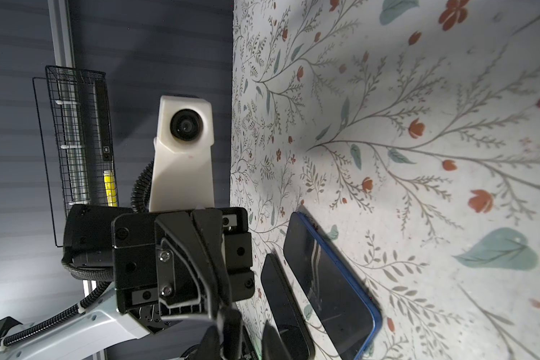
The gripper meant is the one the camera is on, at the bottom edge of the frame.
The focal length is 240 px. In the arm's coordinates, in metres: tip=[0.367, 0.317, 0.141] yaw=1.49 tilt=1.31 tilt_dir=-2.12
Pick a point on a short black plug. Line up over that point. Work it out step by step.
Short black plug: at (232, 336)
Spot straight below the gripper: (244, 341)
Offset right in the image ~ 0.004 m
Offset up in the image ~ 0.004 m
Image right, in the arm's axes = (cos(yaw), sin(yaw)) = (cos(1.49), sin(1.49)) = (0.081, 0.997)
Image up, in the arm's axes = (-sin(yaw), cos(yaw)) = (-0.997, 0.081)
Move = offset right * image right + offset up * image up = 0.004 * (0.081, 0.997) + 0.004 * (-0.997, 0.081) = (-0.004, 0.004) m
New position = tip + move = (0.367, 0.317) + (-0.004, 0.004) = (0.363, 0.321) m
Distance to move = sqrt((-0.004)**2 + 0.004**2) = 0.006 m
Lined up before the move (within 0.02 m)? 0.006 < 0.02, so yes
